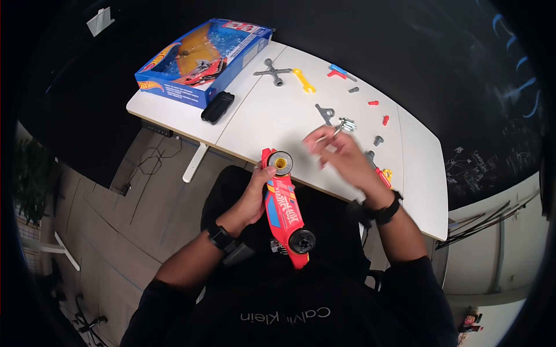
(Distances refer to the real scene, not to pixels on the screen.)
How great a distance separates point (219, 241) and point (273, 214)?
0.380 feet

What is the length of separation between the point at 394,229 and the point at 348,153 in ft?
0.57

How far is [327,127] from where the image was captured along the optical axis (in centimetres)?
28.9

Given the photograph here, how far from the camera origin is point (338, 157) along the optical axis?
27.2 centimetres

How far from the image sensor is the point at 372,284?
16.22 inches

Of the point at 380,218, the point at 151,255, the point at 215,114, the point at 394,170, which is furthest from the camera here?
the point at 151,255

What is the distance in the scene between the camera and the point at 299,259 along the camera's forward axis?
12.17 inches

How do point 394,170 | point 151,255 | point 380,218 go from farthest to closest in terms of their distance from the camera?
point 151,255
point 394,170
point 380,218

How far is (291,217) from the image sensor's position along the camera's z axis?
30.6 cm

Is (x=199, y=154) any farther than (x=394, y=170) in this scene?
Yes

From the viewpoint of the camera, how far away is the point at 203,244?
11.59 inches

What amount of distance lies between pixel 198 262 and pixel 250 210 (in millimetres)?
144

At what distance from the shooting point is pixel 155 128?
1.427ft

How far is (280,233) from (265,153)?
0.15 metres

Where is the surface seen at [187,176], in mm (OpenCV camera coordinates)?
(-609, 1, 1030)

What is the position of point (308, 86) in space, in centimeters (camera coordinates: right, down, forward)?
(8.9, -31.9, 56.8)

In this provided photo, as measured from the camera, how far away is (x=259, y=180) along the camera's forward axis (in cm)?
28.4

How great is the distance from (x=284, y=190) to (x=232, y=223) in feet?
0.37

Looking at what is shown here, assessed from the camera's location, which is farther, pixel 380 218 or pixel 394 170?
pixel 394 170

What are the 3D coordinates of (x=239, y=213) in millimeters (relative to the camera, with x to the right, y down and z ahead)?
(-77, 66, 308)

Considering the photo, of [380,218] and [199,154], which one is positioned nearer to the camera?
[380,218]

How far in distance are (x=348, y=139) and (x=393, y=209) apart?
0.495 feet

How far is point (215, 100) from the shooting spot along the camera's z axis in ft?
1.45
